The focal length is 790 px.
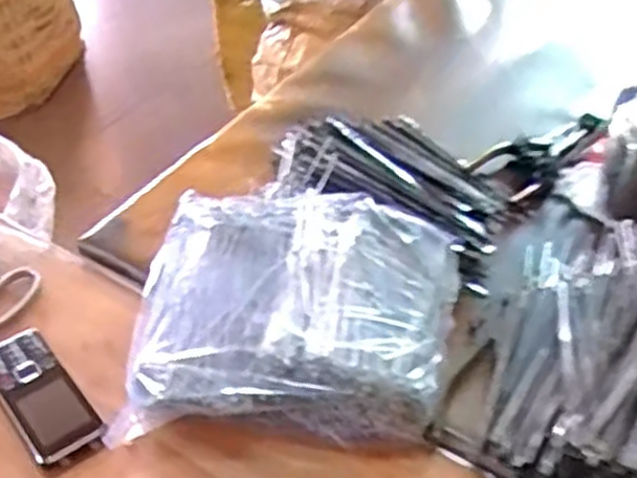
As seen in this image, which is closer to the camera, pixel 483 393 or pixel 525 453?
pixel 525 453

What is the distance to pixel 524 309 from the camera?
0.629 meters

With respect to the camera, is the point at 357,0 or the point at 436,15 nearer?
the point at 436,15

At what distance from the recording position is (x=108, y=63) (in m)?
2.827

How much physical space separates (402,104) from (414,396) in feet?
1.413

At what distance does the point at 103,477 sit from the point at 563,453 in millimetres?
300

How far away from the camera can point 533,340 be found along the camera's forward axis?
1.917 ft

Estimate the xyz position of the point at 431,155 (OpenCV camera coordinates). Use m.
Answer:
(0.108, -0.080, 0.770)

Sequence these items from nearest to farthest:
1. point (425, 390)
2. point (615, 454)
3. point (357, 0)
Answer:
point (615, 454), point (425, 390), point (357, 0)

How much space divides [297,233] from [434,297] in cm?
11.5

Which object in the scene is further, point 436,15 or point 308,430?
point 436,15

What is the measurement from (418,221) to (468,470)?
201mm

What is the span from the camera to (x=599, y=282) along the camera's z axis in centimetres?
60.6

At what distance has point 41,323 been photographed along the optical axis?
63.1cm

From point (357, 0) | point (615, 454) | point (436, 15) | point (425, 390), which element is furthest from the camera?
point (357, 0)

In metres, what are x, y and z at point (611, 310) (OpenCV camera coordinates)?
(0.208, 0.051, 0.581)

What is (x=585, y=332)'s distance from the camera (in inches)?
22.33

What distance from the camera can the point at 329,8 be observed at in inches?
52.14

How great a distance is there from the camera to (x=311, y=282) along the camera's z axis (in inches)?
22.85

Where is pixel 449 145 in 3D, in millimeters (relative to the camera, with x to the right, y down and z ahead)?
(132, -94, 806)

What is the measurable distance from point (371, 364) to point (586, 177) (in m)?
0.376

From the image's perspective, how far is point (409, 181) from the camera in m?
0.709

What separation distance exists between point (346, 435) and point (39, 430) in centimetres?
21.6
